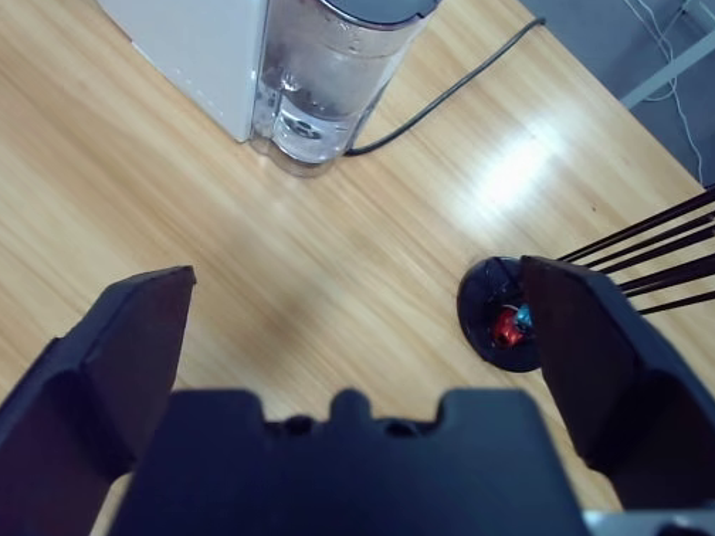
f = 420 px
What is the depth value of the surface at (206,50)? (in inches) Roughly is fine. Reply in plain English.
The distance from the camera to the surface at (206,50) is 12 in.
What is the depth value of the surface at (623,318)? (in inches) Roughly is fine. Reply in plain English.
The distance from the camera to the surface at (623,318) is 3 in.
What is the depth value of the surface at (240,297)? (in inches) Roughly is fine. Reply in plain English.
The distance from the camera to the surface at (240,297) is 13 in.
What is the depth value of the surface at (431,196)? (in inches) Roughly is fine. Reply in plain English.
The distance from the camera to the surface at (431,196) is 16 in.
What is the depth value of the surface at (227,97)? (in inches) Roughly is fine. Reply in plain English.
The distance from the camera to the surface at (227,97) is 13 in.
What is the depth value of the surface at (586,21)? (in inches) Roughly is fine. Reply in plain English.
The distance from the camera to the surface at (586,21) is 76 in.
